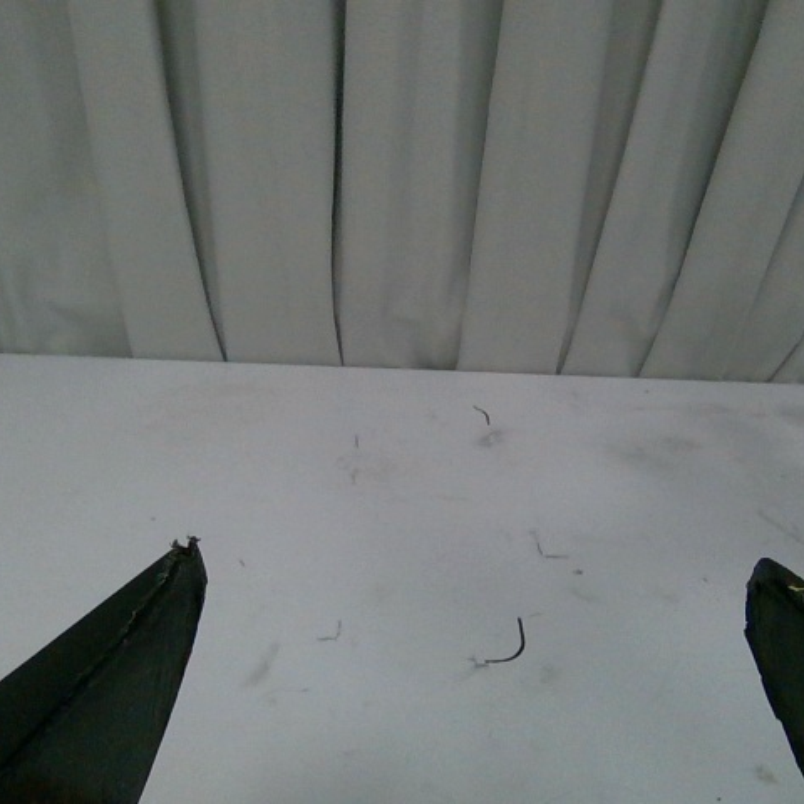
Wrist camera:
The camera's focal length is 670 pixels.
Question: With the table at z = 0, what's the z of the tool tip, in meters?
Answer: 0.256

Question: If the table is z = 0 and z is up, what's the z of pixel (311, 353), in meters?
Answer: 0.018

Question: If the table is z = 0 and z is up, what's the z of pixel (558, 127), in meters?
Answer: 0.249

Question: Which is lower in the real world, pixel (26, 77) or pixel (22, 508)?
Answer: pixel (22, 508)

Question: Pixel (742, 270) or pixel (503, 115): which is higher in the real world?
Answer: pixel (503, 115)

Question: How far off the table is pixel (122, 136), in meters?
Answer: 0.230

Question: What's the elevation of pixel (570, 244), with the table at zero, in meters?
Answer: 0.150

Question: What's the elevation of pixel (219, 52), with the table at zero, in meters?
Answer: 0.294

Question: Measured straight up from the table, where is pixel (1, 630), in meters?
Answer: 0.000

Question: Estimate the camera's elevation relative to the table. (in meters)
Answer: 0.326

